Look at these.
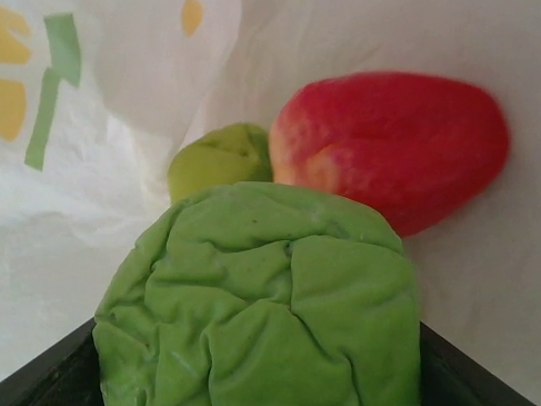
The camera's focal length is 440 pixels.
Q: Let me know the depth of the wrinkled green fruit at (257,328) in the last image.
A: approximately 0.075 meters
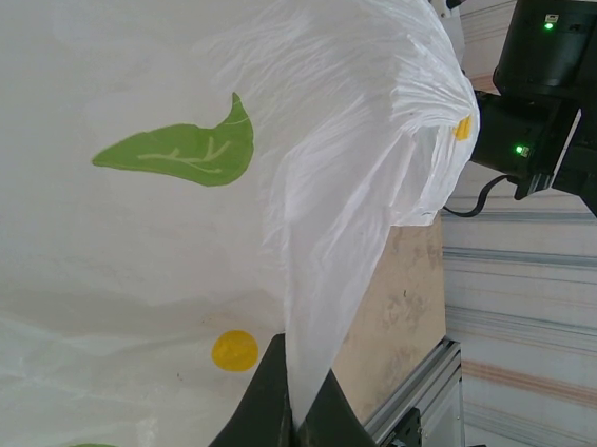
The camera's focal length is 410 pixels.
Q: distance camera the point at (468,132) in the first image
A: approximately 0.122 meters
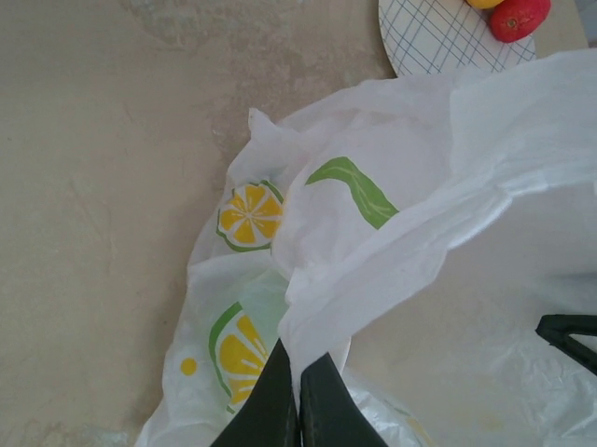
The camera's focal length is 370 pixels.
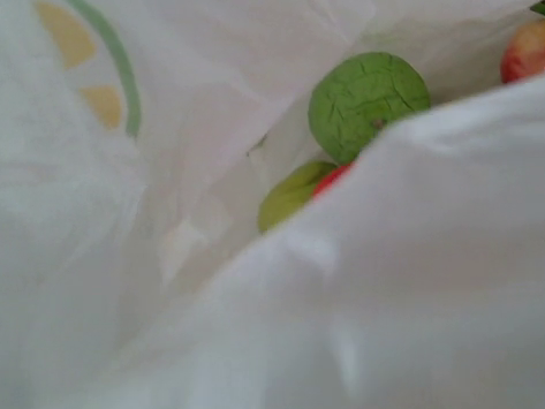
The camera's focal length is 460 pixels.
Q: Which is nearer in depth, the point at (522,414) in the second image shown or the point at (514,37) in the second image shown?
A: the point at (514,37) in the second image shown
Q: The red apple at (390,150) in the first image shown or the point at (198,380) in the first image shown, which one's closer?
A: the point at (198,380) in the first image shown
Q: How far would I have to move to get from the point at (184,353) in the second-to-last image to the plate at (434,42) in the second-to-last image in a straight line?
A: approximately 0.437 meters
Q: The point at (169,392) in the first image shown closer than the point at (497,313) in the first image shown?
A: yes
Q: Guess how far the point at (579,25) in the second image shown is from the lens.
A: approximately 0.264 meters
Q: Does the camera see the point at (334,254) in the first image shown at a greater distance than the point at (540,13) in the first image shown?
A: no
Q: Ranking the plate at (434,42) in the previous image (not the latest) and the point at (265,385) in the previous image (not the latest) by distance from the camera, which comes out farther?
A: the plate at (434,42) in the previous image (not the latest)
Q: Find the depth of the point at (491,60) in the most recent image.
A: approximately 0.263 meters
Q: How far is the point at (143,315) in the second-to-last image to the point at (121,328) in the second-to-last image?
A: approximately 0.018 meters
